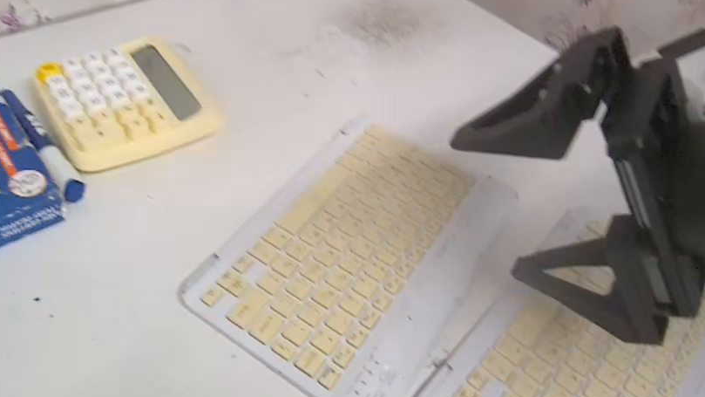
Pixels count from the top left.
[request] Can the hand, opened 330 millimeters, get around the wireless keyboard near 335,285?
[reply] Yes
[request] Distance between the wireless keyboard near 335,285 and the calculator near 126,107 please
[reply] ~209 millimeters
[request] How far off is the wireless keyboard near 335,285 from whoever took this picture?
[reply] ~386 millimeters
